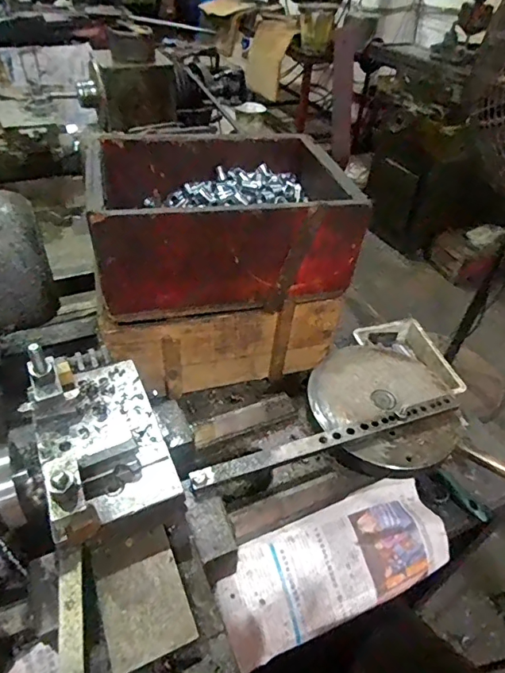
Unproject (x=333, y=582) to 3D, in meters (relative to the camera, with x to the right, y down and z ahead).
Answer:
(0.095, 0.291, 0.543)

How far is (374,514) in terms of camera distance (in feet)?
1.920

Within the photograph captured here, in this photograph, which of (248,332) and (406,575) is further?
(248,332)

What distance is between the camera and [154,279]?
0.568 metres

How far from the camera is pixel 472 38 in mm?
2051

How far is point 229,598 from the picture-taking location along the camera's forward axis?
20.14 inches

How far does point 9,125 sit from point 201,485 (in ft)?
3.178

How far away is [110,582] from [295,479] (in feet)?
0.739

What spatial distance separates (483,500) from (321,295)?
369 mm

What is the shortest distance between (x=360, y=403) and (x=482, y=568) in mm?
1096

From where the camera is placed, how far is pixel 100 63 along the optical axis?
1104 millimetres

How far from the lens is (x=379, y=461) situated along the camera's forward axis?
1.704 ft

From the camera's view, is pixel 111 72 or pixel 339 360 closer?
pixel 339 360

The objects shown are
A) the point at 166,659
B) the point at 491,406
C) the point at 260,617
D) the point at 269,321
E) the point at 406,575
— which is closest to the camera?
the point at 166,659

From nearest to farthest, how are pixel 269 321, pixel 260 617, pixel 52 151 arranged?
pixel 260 617
pixel 269 321
pixel 52 151

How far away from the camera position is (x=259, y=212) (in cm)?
55.9

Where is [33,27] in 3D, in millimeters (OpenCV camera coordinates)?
(-1088, -1538, 2291)

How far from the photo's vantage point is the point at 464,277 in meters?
2.234

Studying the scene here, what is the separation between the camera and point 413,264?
2.421 metres

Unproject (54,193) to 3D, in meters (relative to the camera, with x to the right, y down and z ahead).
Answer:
(-0.645, -0.467, 1.500)

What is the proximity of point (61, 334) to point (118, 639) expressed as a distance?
0.598 metres

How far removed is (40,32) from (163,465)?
8.846 ft

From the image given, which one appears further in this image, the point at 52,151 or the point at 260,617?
the point at 52,151
